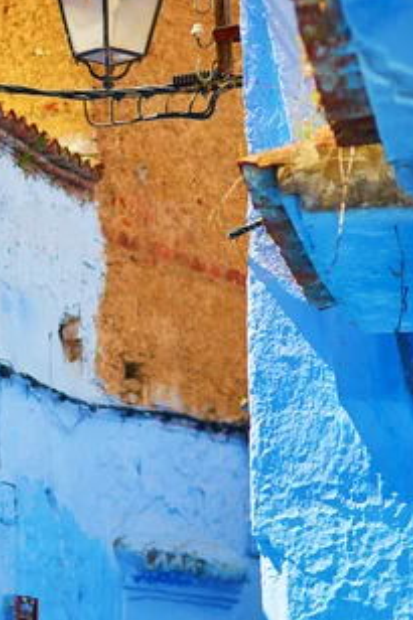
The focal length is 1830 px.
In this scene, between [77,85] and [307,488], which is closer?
[307,488]

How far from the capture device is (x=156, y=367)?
1383cm

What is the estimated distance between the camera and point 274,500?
8.19 meters

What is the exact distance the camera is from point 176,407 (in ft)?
45.9

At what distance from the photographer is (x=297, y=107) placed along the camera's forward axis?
7262mm

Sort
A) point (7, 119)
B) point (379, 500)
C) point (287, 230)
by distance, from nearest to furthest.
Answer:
point (287, 230) < point (379, 500) < point (7, 119)

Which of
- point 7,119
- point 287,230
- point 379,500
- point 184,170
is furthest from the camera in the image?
point 184,170

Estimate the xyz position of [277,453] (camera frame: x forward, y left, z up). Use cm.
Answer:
(823, -32, -65)

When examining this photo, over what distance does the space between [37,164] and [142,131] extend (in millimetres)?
1633

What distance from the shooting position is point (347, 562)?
7.98m

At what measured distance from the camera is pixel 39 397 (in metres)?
12.3

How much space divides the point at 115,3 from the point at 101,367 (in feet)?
18.5

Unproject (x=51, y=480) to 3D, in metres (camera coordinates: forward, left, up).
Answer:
(12.33, 1.05, -1.15)

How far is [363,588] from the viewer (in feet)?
26.0

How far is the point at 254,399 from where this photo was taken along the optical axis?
8313 millimetres

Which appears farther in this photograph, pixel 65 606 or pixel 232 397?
pixel 232 397

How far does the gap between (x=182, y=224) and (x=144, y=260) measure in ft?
2.33

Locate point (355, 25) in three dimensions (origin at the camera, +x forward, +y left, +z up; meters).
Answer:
(4.38, -0.35, 0.68)

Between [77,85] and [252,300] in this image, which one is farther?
[77,85]

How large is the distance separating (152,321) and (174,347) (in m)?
0.34

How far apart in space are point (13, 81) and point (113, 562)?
369cm

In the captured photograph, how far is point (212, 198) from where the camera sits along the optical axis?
48.8ft

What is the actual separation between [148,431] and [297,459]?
541 centimetres
